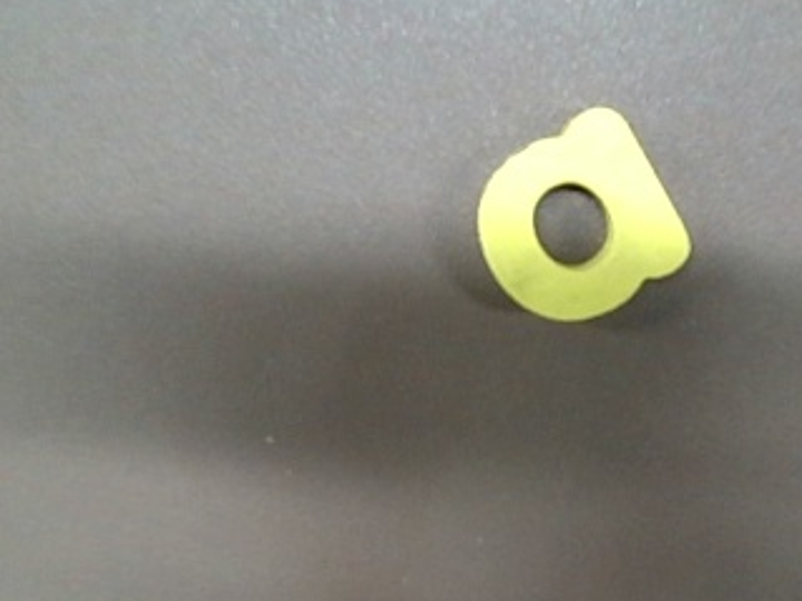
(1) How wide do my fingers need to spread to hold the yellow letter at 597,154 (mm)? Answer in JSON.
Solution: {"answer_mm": 25}
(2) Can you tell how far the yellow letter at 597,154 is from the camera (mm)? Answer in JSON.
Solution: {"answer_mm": 128}
